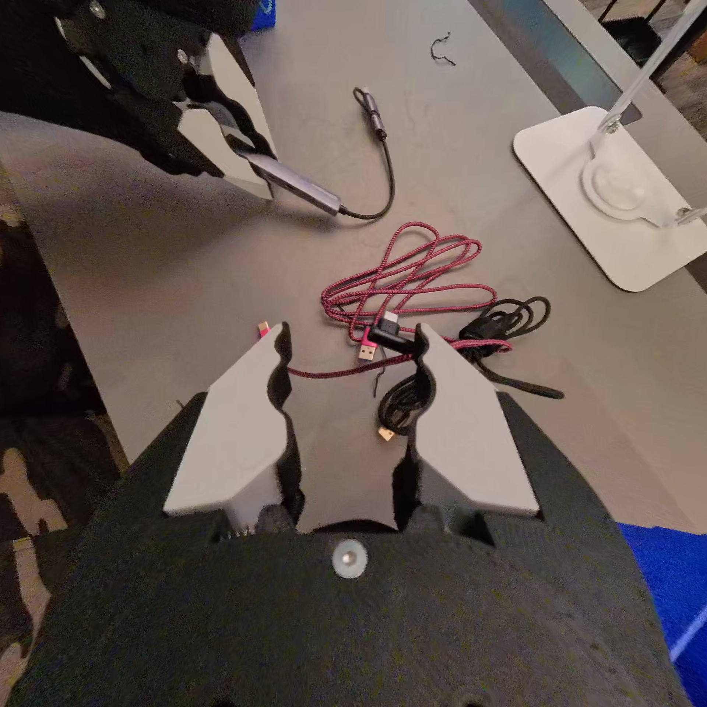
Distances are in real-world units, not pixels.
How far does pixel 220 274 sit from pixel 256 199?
0.085 m

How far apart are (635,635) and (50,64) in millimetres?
292

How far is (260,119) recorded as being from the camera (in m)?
0.236

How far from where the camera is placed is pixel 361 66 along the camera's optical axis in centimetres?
34.6

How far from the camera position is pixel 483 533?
0.060 m

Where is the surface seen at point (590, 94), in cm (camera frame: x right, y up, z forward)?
(31.3, 34.2, 39.1)

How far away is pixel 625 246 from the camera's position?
12.90 inches

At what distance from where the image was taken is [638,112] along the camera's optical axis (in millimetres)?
396

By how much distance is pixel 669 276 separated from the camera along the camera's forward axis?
33.0cm

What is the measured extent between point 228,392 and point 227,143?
219 millimetres

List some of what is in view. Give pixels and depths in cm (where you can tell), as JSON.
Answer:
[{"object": "black cable", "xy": [501, 325]}, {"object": "hub", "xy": [294, 182], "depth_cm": 25.6}, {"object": "gold-tipped plug", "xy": [387, 434], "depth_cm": 23.8}, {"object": "red braided cable", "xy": [405, 283]}, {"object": "red USB-A plug", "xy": [368, 349]}, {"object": "black angled plug", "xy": [386, 334], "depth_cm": 14.1}]

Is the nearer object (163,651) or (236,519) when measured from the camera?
(163,651)

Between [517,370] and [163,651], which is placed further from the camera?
[517,370]

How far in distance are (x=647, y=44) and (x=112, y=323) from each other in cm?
254.0

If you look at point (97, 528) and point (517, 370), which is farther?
point (517, 370)

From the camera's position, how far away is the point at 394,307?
0.901ft

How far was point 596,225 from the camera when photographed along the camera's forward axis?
32.9cm

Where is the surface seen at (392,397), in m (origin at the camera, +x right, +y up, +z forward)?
(0.032, -0.035, 0.241)
